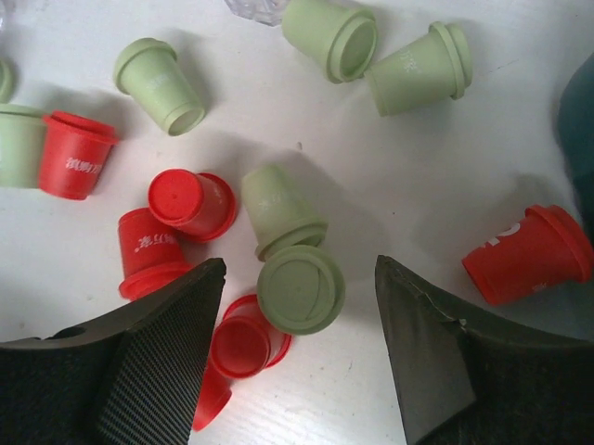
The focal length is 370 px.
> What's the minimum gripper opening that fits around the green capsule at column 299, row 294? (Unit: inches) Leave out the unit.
1.4
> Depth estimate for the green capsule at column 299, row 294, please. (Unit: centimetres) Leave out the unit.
14.5
